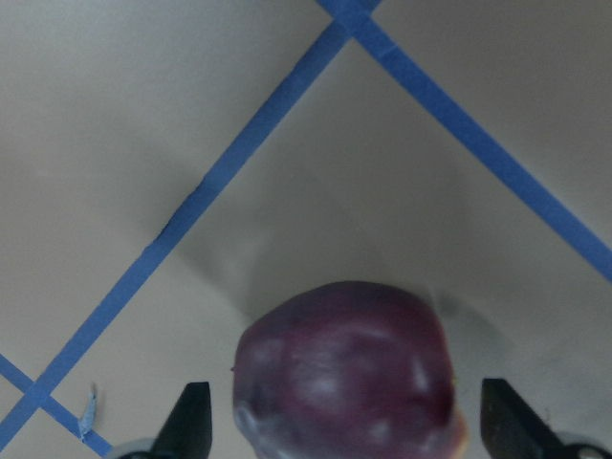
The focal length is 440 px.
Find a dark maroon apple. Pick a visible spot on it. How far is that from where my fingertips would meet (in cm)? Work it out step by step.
Where the fingertips would meet: pixel (342, 390), depth ≈ 16.0 cm
Dark maroon apple: pixel (342, 372), depth ≈ 16.8 cm
Ahead = object depth − fingertip depth = 16.8 − 16.0 = 0.8 cm
Right of the fingertips ≈ 0.1 cm
Down from the fingertips ≈ -0.4 cm
Total distance = √(ahead² + right² + down²) = √(0.8² + 0.1² + (-0.4)²) = 0.9 cm
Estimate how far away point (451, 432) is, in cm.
17.8
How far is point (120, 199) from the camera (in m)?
0.198
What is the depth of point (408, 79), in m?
0.177
